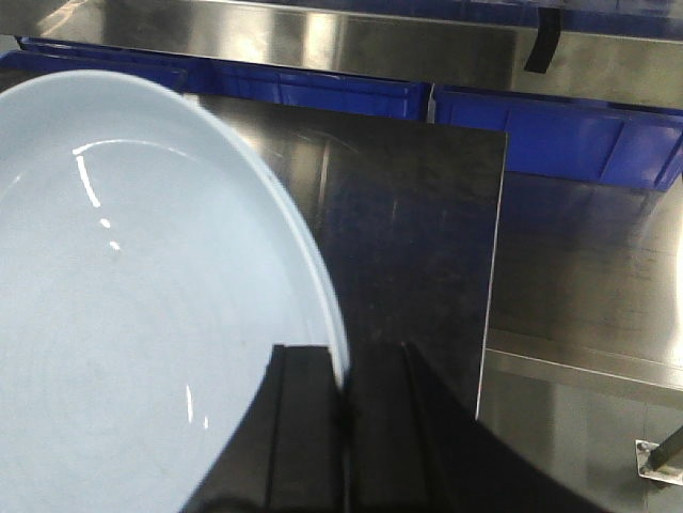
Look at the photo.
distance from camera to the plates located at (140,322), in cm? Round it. 16 centimeters.
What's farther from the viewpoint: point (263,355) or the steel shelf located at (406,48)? The steel shelf located at (406,48) is farther.
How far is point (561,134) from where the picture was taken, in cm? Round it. Roughly 91 centimeters from the viewpoint.
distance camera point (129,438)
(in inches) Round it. Depth: 6 inches.
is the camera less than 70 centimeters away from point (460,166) Yes.
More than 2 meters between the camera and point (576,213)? No.
